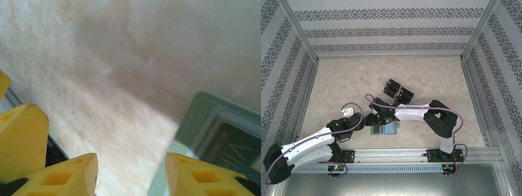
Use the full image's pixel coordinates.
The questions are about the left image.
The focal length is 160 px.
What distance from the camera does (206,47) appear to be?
93 millimetres

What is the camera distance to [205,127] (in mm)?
93

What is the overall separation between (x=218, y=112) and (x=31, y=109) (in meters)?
0.10

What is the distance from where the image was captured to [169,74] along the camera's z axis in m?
0.11

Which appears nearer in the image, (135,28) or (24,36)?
(135,28)

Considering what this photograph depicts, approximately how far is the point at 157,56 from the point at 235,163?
80 millimetres

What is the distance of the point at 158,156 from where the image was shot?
0.13 metres

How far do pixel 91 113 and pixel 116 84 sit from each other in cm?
5.3

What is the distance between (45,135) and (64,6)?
0.490ft

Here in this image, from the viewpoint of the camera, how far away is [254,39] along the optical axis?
0.08 m

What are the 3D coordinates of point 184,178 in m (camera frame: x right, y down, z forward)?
(0.021, 0.031, 0.063)

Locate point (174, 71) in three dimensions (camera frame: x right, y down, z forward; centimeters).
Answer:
(3.0, -1.9, 10.8)

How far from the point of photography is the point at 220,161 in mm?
91

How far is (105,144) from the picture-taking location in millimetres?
175

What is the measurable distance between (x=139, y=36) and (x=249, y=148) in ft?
0.32

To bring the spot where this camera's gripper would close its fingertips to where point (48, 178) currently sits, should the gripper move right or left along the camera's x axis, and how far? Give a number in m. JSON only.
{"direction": "left", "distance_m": 0.036}

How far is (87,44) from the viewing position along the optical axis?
15.9cm

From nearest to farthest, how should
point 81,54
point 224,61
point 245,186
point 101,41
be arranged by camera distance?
point 245,186 < point 224,61 < point 101,41 < point 81,54

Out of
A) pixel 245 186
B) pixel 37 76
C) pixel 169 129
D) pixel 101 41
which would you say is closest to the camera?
pixel 245 186

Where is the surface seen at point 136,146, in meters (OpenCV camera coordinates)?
(0.005, 0.043, 0.146)

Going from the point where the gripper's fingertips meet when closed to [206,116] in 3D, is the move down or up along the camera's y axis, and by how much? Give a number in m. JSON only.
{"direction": "up", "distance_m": 0.026}

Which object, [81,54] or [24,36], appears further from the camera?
[24,36]

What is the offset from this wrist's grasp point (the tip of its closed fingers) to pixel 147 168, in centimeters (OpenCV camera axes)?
(1.4, 2.6, 4.9)

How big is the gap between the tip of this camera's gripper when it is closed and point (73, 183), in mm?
40

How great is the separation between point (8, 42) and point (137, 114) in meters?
0.31

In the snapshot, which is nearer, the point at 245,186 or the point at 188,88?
the point at 245,186

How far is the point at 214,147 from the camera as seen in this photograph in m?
0.09
